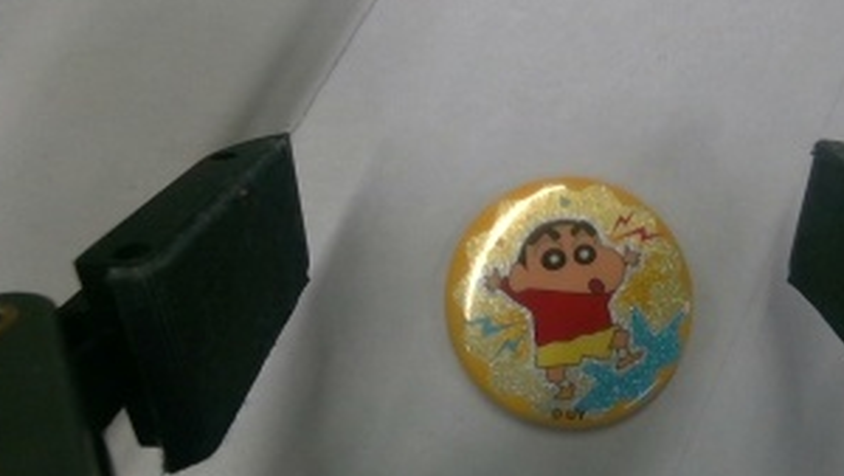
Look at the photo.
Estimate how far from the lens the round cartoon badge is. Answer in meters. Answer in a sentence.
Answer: I'd estimate 0.107 meters.
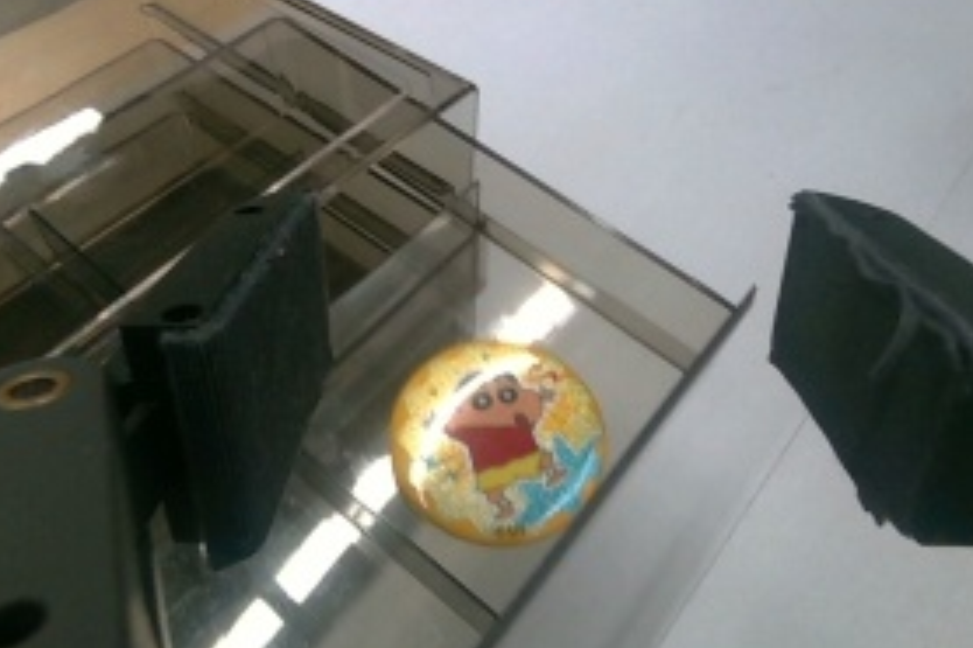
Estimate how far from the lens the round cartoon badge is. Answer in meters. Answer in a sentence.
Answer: I'd estimate 0.154 meters.
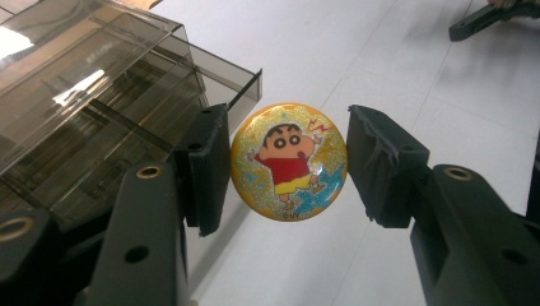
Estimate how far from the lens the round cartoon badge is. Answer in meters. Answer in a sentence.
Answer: I'd estimate 0.093 meters.
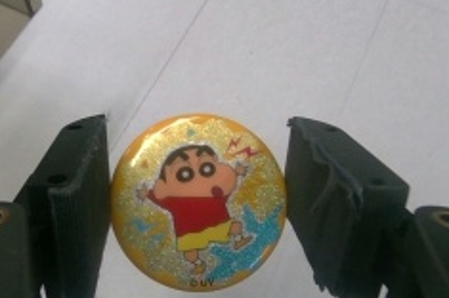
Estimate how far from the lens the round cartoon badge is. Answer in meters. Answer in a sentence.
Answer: I'd estimate 0.093 meters.
